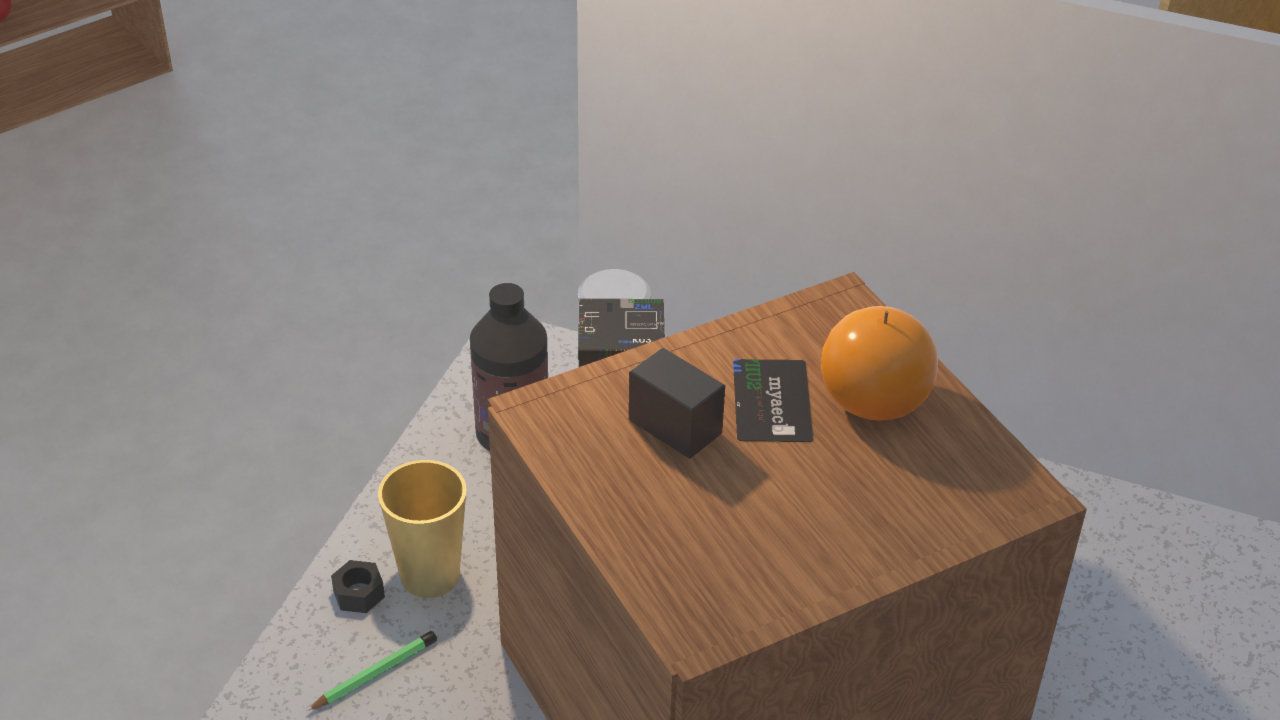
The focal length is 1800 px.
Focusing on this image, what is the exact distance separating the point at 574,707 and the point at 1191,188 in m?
0.795

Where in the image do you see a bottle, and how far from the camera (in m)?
[505,352], 1.560 m

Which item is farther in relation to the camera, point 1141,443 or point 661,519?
point 1141,443

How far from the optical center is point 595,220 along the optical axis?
6.590 ft

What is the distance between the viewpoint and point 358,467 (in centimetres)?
256.3

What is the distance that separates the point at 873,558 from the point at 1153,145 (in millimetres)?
678

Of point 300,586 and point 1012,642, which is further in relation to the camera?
point 300,586

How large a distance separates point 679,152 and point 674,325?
24.1cm

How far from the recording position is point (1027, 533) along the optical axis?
121.6 centimetres

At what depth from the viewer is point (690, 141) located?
188.9 centimetres

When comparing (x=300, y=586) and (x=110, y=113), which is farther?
(x=110, y=113)

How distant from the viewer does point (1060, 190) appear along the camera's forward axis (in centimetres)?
175.9

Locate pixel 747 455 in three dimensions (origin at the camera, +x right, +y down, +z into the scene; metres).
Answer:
(0.075, 0.067, 1.267)

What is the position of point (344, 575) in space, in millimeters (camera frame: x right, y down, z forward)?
(-247, 180, 1506)

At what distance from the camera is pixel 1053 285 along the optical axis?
6.014 feet

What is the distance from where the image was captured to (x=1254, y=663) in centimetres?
147.5

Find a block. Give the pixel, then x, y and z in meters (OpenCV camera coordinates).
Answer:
(676, 402), at (0.025, 0.029, 1.238)

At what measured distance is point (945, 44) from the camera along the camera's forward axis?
1704 mm

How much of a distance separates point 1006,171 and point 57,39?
2199 millimetres
